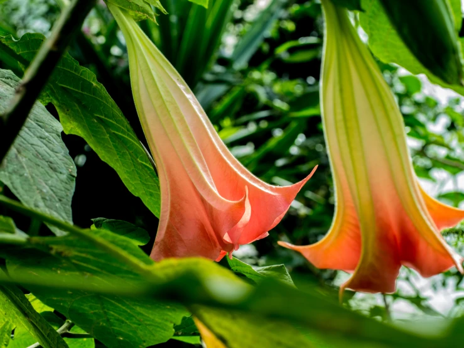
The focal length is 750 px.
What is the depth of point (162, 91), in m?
0.53
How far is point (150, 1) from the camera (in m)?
0.52
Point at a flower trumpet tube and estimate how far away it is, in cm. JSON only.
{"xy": [194, 163], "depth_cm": 51.1}
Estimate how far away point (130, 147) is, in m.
0.54
